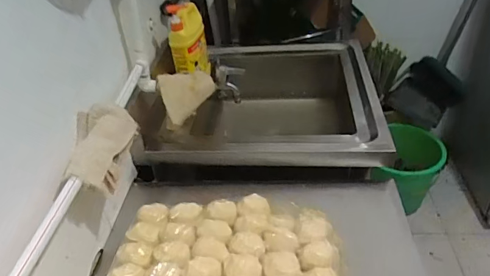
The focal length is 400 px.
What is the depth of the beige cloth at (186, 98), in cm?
92.8
